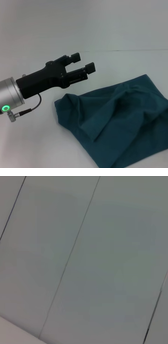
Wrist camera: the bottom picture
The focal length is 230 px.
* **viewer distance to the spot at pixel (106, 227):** 37.2 in
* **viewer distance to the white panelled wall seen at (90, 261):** 36.9 in
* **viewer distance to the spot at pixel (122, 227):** 36.0 in
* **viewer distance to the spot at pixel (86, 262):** 37.1 in
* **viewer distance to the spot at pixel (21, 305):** 39.9 in
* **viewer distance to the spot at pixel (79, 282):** 36.7 in
